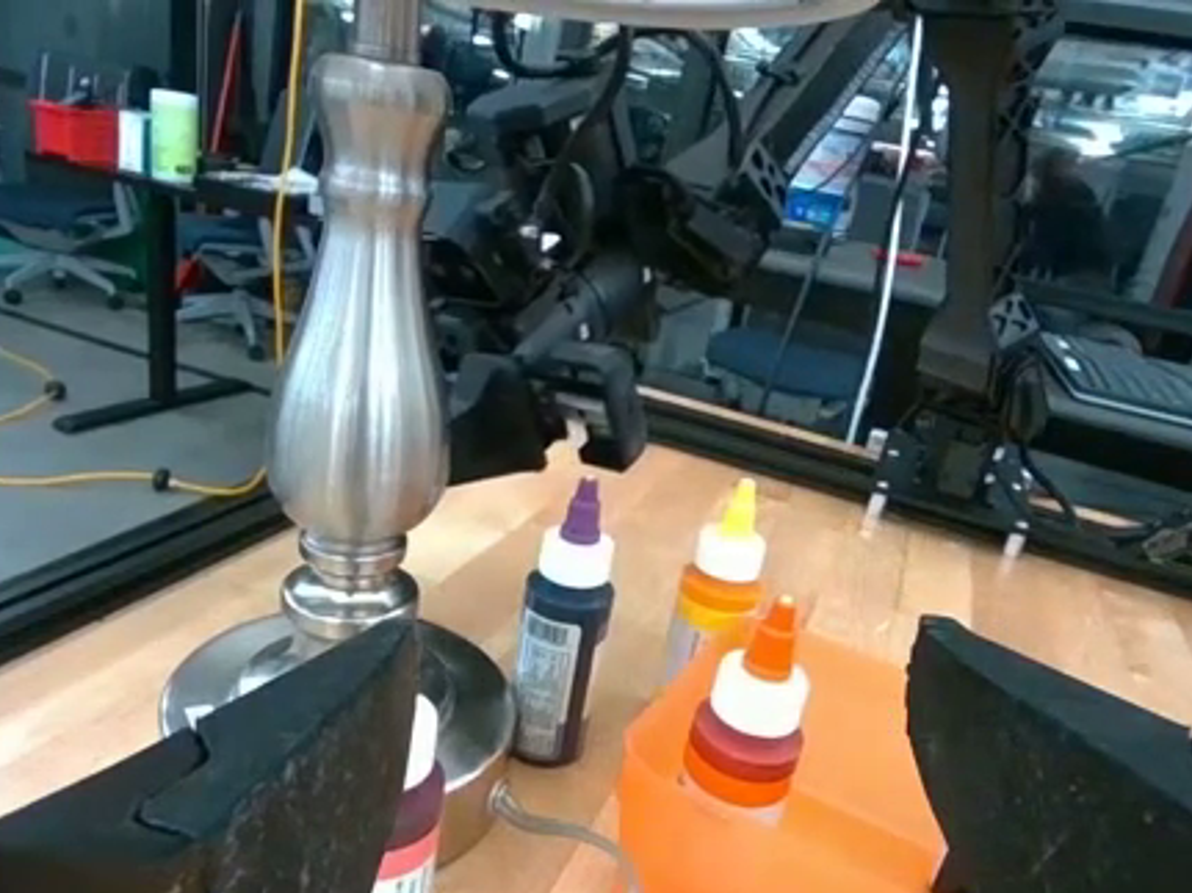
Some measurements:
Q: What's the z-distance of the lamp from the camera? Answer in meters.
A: ~0.272 m
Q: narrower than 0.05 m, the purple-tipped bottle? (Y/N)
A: Y
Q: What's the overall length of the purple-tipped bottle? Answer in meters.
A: ~0.120 m
